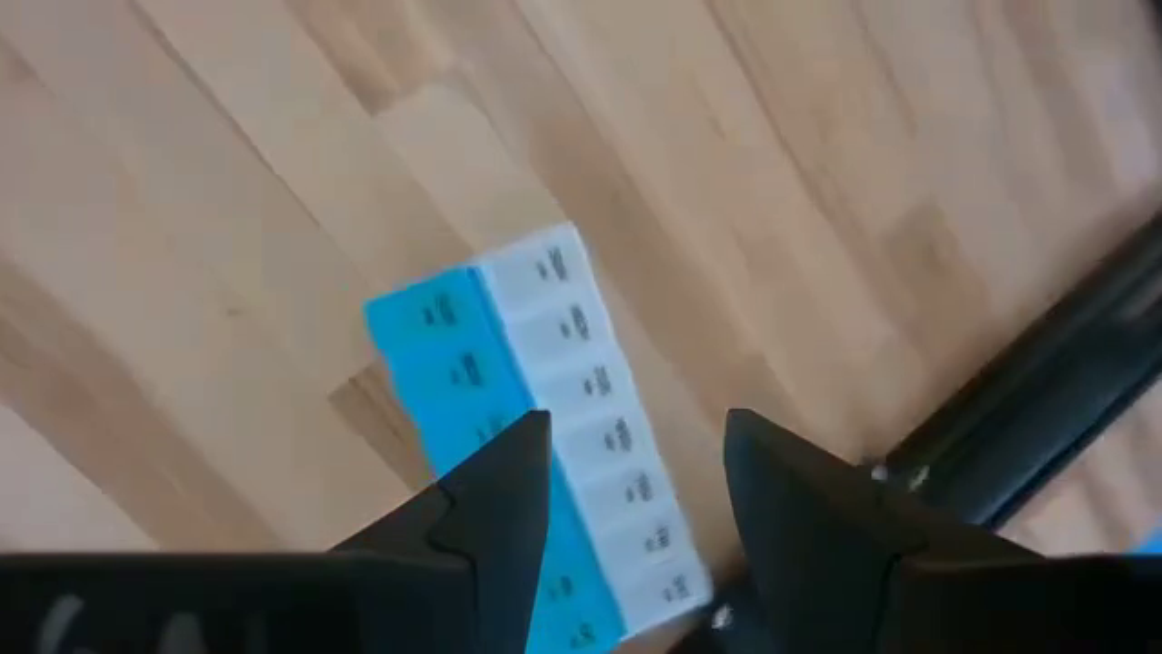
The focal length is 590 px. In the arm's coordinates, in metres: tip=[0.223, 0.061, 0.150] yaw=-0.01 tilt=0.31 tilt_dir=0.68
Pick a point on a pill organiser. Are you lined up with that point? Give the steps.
Pill organiser: at (494, 336)
Where the gripper would land: (529, 320)
Offset right in the image ≈ -0.014 m
Offset up in the image ≈ -0.006 m
Image right, in the arm's axes = (cos(yaw), sin(yaw)) = (cos(-0.01), sin(-0.01)) = (1.000, -0.010)
Image up, in the arm's axes = (-sin(yaw), cos(yaw)) = (0.010, 1.000)
Move = offset right × image right + offset up × image up = -0.014 × (1.000, -0.010) + (-0.006) × (0.010, 1.000) = (-0.014, -0.006) m
New position = tip + move = (0.223, 0.061) + (-0.014, -0.006) = (0.209, 0.055) m
Length of the move = √((-0.014)² + (-0.006)²) = 0.015 m
Lined up (within 0.02 m)? 0.015 < 0.02, so yes
